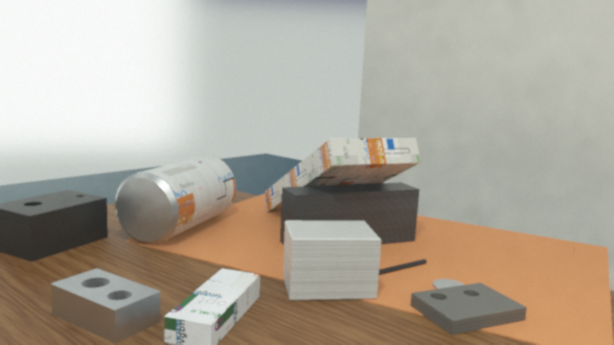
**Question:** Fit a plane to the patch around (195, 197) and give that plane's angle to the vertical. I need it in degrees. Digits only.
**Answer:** 13

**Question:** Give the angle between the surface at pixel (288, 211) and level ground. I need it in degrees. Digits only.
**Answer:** 90

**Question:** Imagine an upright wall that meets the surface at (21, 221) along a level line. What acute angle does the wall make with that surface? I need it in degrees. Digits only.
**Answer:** 0

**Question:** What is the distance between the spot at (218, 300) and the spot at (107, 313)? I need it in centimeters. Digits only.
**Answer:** 6.6

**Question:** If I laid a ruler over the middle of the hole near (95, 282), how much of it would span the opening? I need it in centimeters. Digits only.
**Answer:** 1.7

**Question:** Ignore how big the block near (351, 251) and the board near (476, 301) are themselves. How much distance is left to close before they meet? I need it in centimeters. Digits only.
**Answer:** 2.5

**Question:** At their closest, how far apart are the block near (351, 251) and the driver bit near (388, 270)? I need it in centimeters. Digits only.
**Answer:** 0.5

